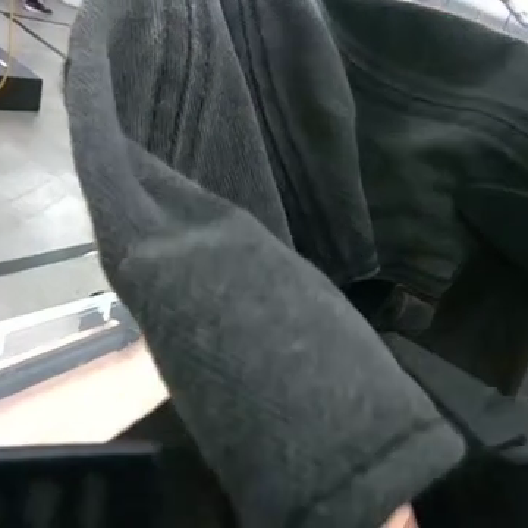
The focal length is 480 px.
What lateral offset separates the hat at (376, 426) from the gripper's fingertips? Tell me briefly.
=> Something like 2 mm right.
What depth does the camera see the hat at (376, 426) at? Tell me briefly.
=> Depth: 63 mm.
